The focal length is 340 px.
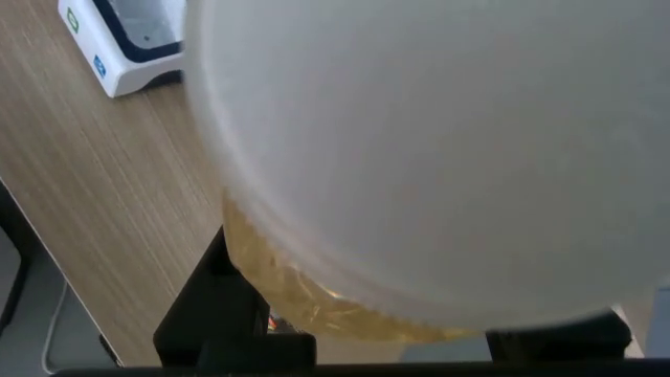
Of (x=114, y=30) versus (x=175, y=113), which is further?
(x=175, y=113)

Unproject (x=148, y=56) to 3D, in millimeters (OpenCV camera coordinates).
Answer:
(-165, -115, 300)

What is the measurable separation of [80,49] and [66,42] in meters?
0.011

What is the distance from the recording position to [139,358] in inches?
11.66

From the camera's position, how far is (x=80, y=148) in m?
0.304

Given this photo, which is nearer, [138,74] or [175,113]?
[138,74]

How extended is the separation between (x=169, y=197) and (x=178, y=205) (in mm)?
12

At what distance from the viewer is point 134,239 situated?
31.3 cm

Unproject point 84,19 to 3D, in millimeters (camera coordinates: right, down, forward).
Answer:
(-214, -142, 289)

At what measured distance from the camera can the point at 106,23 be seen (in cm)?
28.9

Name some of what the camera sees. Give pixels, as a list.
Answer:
- bottle (420, 136)

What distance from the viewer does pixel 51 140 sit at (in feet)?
0.962

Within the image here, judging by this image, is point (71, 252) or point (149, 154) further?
point (149, 154)

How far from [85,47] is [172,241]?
19.2 centimetres

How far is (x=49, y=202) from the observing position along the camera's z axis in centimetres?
28.2

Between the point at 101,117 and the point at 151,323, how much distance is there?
0.196 metres

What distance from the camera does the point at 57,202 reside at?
0.285 m

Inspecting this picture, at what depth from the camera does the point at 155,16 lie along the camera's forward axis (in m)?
0.314
